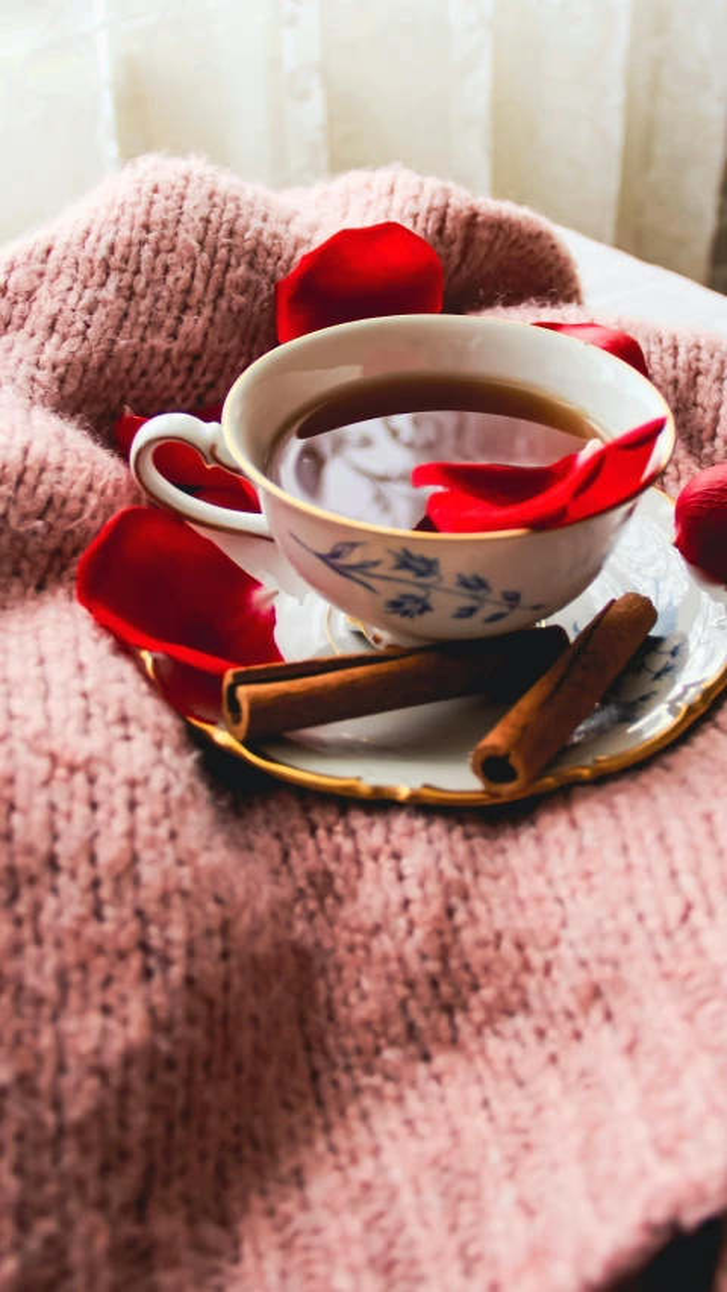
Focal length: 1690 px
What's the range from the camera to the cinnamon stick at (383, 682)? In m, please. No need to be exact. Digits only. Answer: 0.36
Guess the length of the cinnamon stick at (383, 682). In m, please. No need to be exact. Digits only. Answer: 0.07
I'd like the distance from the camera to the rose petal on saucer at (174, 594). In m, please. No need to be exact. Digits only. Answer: 0.39
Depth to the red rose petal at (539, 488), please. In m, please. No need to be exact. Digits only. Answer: 0.37
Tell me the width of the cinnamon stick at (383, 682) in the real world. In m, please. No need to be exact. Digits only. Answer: 0.01
